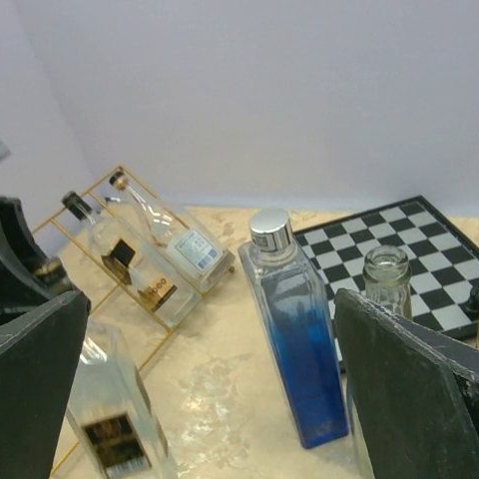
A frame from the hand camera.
In this wrist-cam shot, is the blue-tinted bottle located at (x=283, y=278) on the left or the right side of the fingers?
Going by the photo, right.
Do I correct left or right to get aligned with the silver cap?
The answer is right.
